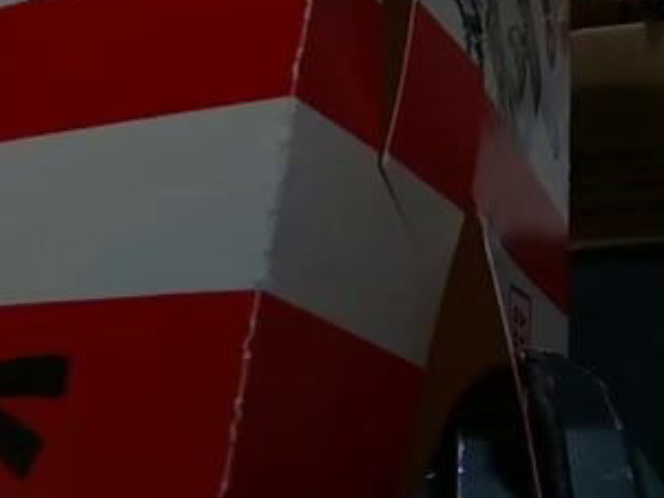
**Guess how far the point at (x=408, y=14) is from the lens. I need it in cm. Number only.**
9.6

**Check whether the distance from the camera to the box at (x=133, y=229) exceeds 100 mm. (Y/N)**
N

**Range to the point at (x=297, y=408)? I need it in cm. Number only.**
7.4

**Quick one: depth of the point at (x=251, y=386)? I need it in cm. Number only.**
7.1

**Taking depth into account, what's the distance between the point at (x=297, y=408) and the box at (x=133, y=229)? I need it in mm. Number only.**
23

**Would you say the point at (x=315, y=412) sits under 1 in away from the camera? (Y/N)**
N

